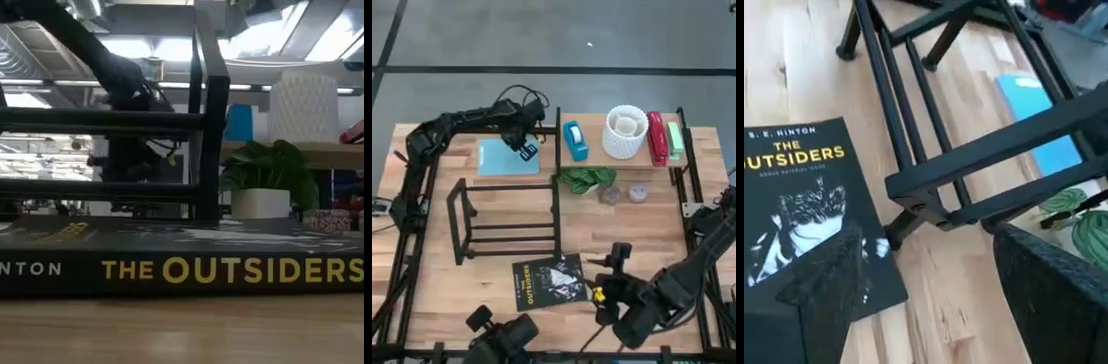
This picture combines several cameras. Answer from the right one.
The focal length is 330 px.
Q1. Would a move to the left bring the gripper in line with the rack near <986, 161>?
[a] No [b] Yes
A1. a

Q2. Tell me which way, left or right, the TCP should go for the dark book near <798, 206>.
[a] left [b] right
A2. a

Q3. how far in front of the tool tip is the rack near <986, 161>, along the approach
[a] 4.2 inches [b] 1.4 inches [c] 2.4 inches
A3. a

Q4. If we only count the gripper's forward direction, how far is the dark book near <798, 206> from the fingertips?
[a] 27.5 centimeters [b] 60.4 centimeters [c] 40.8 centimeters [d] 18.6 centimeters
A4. d

